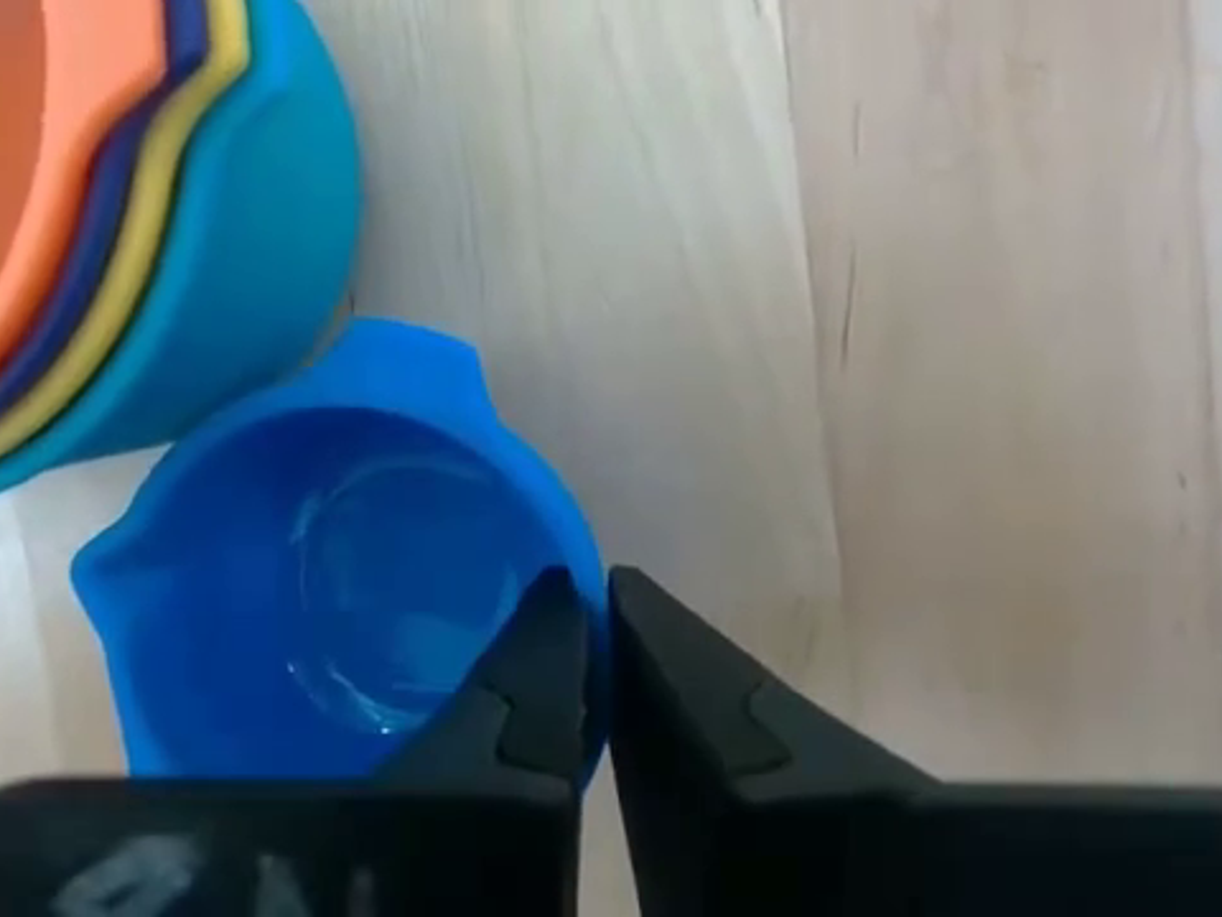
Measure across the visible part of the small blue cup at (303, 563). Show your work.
Physical span ≈ 6.2 cm
Opposite edges: (92, 622), (566, 491)
Span in the image = sqrt((566 - 92)^2 + (622 - 491)^2) = 492 px
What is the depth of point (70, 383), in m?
0.078
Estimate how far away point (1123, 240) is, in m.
0.104
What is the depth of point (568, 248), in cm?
12.0
